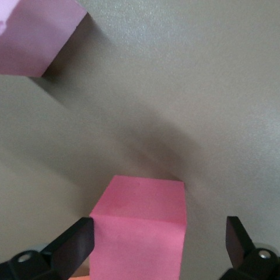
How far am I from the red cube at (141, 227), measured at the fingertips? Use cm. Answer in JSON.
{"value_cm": 3.1}

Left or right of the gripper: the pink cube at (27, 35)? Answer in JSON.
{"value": "left"}

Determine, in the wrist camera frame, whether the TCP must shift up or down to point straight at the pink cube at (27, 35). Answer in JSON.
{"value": "up"}

